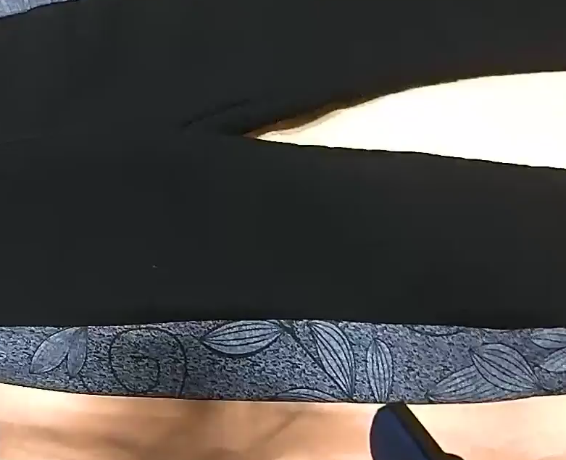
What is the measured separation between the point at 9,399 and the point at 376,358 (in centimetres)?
25.5

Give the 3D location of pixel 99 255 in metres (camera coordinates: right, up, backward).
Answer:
(-0.112, -0.015, -0.259)

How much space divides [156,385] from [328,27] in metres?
0.283

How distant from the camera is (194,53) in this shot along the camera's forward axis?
307 millimetres

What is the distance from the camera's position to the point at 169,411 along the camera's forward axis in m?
0.267

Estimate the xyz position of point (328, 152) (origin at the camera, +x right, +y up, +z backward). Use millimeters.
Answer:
(30, 49, -281)

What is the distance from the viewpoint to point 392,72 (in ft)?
1.011

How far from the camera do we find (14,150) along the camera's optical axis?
0.271 m

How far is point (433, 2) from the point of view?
32.5cm

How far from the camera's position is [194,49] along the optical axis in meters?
0.308

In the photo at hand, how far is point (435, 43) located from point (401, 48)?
3.0cm

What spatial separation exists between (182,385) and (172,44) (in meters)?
0.241

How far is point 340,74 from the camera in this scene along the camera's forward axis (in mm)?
307

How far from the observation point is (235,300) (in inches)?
10.30

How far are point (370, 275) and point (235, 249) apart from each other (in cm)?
8.3

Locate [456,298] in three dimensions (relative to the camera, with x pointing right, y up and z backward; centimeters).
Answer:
(11.1, -4.0, -26.4)

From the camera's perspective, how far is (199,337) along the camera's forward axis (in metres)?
0.257

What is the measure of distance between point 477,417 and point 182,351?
0.684 ft
